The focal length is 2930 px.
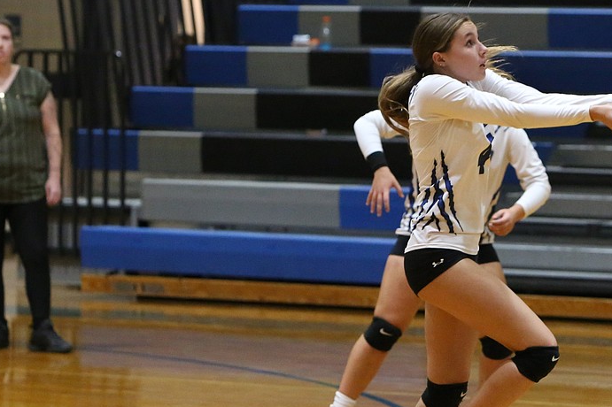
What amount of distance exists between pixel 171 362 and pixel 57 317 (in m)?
2.56

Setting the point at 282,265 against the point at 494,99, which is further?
the point at 282,265

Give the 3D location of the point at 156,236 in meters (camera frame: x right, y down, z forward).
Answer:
(-0.89, 0.20, 17.44)

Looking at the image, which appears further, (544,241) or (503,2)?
(503,2)

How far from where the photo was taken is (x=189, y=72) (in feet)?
64.7

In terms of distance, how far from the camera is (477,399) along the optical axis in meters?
7.79

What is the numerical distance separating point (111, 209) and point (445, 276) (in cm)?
1192

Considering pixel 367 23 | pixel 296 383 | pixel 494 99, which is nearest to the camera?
pixel 494 99

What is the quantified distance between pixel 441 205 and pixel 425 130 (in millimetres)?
214

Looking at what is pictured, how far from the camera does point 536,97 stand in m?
7.79

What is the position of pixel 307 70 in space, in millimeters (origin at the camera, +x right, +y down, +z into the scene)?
(11, -870, 19143)

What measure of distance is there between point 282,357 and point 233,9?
7.16 meters

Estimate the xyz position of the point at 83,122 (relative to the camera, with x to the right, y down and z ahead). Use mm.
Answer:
(-1479, -539, 19478)

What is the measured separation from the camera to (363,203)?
1682cm

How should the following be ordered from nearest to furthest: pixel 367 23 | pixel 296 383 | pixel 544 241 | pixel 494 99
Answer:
pixel 494 99, pixel 296 383, pixel 544 241, pixel 367 23

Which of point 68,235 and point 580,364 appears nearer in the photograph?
point 580,364

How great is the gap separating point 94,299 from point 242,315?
1.27m

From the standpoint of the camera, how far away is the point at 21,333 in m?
15.3

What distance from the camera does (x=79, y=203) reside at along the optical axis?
64.4ft

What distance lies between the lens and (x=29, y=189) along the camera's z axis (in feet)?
46.3

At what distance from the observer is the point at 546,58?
17686 mm

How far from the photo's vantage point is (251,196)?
57.5 feet

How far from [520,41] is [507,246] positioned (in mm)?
2817
